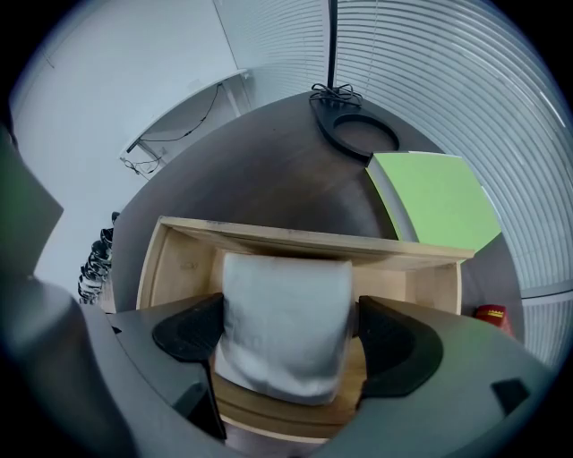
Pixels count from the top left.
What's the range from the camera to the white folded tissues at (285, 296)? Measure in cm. 6.8 cm
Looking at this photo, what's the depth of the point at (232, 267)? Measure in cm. 7.9 cm
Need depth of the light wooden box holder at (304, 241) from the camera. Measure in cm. 6.2 cm
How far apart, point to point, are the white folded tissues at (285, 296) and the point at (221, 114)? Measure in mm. 1781 mm
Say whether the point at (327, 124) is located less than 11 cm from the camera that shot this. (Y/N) N
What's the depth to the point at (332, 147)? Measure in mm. 194 mm
